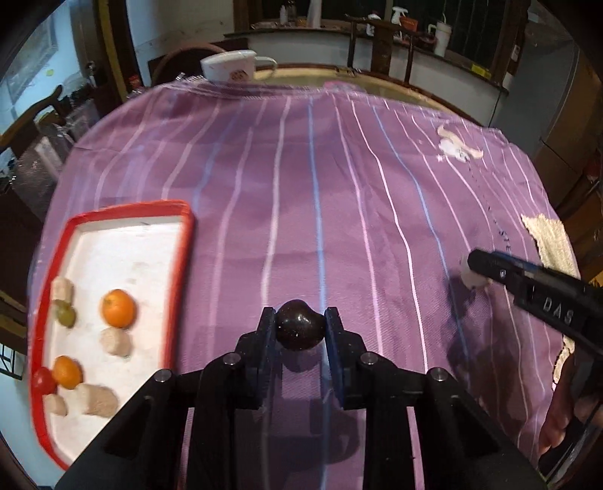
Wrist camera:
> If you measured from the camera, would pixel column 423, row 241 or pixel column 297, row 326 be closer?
pixel column 297, row 326
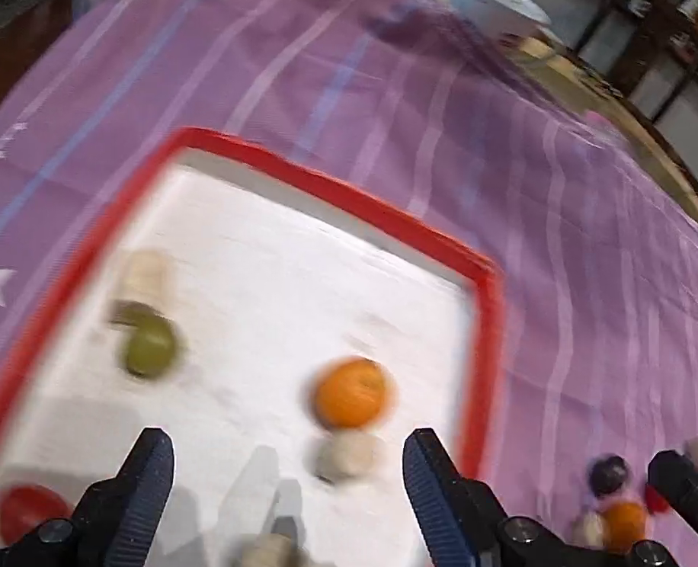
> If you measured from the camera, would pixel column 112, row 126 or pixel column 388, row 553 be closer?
pixel column 388, row 553
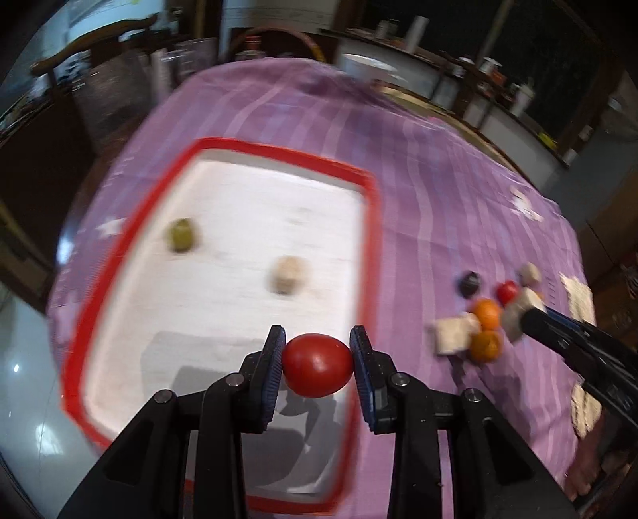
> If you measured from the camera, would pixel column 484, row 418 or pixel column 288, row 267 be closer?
pixel column 484, row 418
